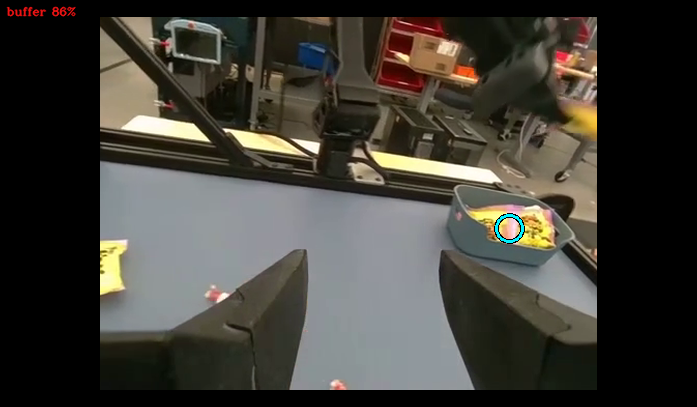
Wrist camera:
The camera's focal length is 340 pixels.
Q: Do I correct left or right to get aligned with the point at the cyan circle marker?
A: Right
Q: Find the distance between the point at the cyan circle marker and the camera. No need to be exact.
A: 44 centimeters
